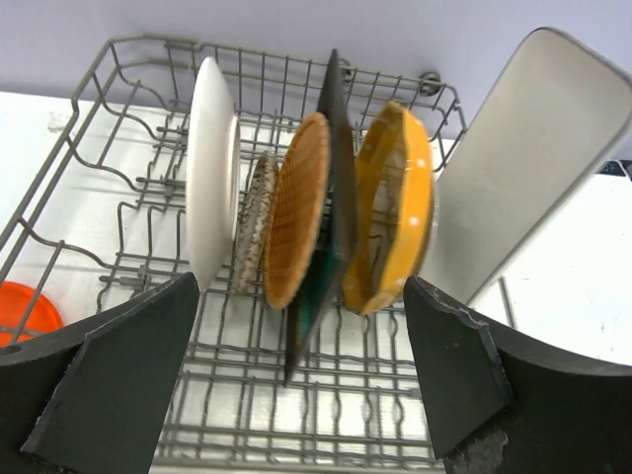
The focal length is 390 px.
Against the orange plate at pixel (44, 320), is the speckled plate at pixel (255, 221) down or up in the picture?
Answer:
up
If the robot picked up the speckled plate at pixel (255, 221), would it need to carry it left or right to reach the orange plate at pixel (44, 320)?
Answer:
left
Say the robot moves its gripper 70 mm forward in the direction it's pointing. Would the fingertips end up past where they'd be level with the speckled plate at pixel (255, 221)? Answer yes or no.
Answer:
no
